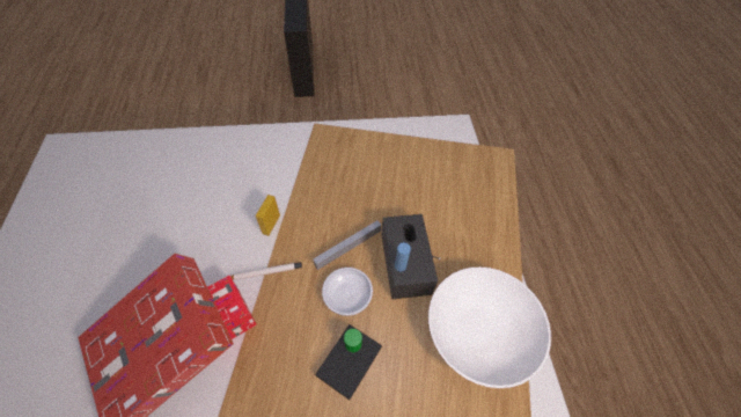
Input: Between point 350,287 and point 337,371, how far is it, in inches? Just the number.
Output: 5.3
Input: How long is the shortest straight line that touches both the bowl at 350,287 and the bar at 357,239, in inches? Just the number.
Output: 1.1
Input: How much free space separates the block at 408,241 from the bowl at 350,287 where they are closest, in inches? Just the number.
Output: 1.2
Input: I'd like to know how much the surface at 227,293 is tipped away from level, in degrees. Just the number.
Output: 0
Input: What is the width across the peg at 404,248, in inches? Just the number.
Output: 0.7
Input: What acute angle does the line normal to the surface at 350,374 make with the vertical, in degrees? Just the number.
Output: 0
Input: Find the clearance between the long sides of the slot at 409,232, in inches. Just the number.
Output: 0.8
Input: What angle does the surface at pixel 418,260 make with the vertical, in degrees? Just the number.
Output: 90
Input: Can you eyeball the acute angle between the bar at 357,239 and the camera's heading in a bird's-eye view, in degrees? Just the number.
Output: 52
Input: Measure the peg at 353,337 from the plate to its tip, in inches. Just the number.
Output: 1.3
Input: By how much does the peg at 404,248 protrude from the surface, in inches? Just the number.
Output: 2.3
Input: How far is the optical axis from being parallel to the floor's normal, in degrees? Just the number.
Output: 34
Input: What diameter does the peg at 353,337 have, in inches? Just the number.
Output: 1.0
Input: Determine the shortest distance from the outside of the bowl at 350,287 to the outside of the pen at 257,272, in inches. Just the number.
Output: 2.1
